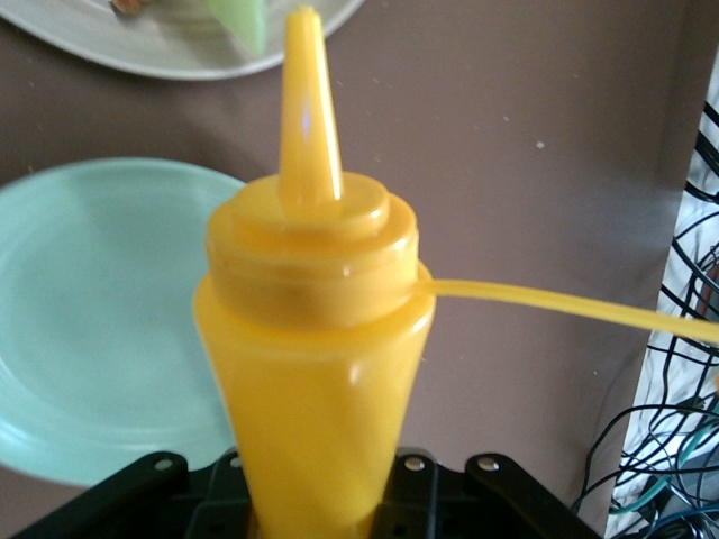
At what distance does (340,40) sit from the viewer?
0.724 feet

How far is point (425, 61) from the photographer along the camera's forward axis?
0.24 meters

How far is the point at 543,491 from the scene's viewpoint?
0.337 ft

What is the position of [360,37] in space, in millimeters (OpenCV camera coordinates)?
(-1, -121, 223)

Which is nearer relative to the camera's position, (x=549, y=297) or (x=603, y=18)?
(x=603, y=18)

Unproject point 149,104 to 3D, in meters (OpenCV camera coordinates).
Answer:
(-0.099, -0.077, 0.200)

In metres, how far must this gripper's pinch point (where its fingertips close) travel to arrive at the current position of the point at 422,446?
0.27

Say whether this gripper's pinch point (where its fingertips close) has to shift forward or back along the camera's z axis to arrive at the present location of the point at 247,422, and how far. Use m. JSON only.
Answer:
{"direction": "back", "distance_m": 0.063}

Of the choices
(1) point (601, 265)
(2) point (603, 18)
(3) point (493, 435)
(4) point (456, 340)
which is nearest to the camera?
(2) point (603, 18)

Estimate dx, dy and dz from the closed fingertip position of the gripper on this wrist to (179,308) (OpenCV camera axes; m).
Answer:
(-0.094, -0.039, 0.084)

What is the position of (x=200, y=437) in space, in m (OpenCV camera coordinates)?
(-0.106, 0.109, 0.283)

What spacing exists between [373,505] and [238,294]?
57 mm

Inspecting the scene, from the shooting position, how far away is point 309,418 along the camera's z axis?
9.5 cm

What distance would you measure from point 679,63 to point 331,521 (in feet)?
1.23

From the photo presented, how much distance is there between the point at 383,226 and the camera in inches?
9.32

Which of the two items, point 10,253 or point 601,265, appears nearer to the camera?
point 10,253

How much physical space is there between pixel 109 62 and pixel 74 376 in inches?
6.75

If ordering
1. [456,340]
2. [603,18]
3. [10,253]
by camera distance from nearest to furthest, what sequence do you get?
[10,253], [603,18], [456,340]

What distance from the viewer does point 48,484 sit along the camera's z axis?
27.6cm

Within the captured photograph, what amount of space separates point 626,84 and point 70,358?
39.3 centimetres

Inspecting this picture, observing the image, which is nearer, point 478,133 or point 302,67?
point 302,67

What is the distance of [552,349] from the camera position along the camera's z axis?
15.98 inches

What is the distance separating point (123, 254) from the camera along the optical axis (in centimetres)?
22.2

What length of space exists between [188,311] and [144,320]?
0.078 feet

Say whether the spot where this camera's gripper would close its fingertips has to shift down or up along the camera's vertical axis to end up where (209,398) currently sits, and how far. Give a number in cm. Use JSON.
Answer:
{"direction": "down", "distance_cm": 2.3}

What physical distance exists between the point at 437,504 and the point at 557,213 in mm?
285

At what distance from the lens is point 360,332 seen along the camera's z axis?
0.344ft
